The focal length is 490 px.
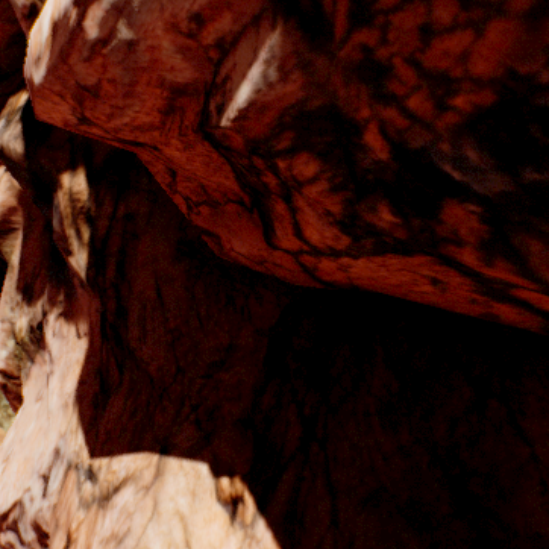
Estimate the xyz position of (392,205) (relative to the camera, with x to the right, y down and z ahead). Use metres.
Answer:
(1.17, -0.74, 5.14)

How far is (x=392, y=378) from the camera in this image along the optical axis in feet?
27.8

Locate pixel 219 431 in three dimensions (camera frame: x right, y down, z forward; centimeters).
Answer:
(-113, 293, 976)

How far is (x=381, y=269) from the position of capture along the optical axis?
6999 mm

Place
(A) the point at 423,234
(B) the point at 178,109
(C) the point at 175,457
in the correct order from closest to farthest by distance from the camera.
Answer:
(A) the point at 423,234 < (B) the point at 178,109 < (C) the point at 175,457

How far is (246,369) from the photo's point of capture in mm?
9827

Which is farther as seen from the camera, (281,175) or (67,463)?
(67,463)

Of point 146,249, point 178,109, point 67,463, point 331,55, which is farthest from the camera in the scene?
point 67,463

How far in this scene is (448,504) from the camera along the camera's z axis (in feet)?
25.5

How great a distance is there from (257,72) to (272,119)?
0.54 metres

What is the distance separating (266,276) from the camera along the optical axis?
10099 millimetres

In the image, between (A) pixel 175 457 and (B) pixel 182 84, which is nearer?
(B) pixel 182 84

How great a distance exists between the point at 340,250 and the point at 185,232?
5710mm

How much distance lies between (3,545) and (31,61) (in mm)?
14615

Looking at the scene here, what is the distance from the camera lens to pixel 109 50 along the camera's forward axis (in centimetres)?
581

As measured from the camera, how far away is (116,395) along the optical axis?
12.5 m

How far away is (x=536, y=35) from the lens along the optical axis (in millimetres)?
3289

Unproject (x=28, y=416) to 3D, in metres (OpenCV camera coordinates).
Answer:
(-8.90, 5.03, 17.26)

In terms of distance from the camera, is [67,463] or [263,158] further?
[67,463]

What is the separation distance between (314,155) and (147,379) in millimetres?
8147

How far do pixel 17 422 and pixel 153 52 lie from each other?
16.8 m

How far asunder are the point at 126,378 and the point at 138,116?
758cm

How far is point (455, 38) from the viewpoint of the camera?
12.1 ft
